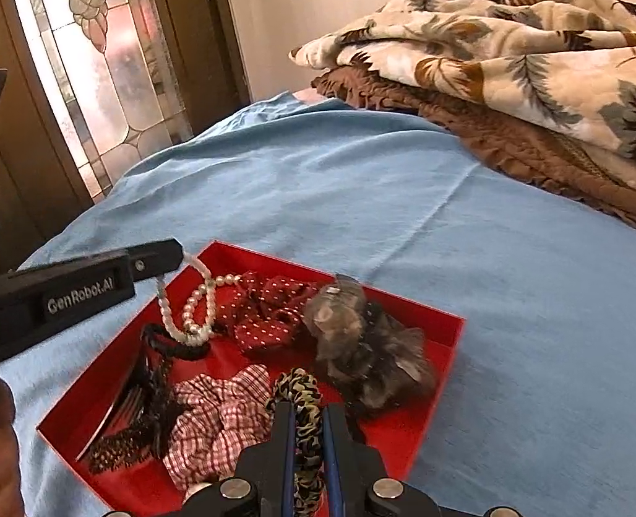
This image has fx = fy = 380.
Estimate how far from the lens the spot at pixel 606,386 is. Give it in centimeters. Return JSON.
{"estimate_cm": 23.4}

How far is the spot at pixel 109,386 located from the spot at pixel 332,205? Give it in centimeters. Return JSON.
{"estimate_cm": 31.1}

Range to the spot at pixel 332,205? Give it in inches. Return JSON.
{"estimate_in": 17.7}

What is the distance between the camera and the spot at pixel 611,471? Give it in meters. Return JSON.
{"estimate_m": 0.180}

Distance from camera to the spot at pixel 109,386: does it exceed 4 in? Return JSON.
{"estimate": true}

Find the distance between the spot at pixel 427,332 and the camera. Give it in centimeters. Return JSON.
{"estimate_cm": 28.2}

